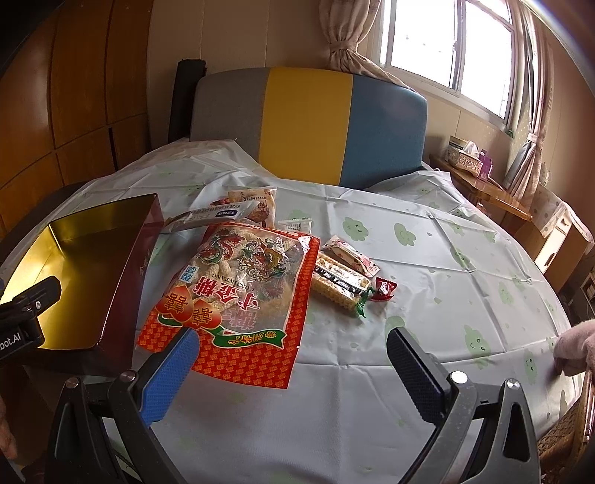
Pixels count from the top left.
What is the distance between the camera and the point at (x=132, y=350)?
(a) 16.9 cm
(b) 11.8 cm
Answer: a
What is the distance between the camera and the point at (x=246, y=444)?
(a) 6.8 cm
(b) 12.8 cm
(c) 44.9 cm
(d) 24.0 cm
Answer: b
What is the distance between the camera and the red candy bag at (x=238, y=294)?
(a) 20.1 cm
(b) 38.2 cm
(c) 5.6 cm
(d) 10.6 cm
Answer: a
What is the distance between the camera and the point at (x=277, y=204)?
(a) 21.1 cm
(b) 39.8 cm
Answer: b
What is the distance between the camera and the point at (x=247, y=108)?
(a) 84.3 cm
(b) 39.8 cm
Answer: a
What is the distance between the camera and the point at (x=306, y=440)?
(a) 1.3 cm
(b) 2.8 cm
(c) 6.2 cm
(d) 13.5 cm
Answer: d
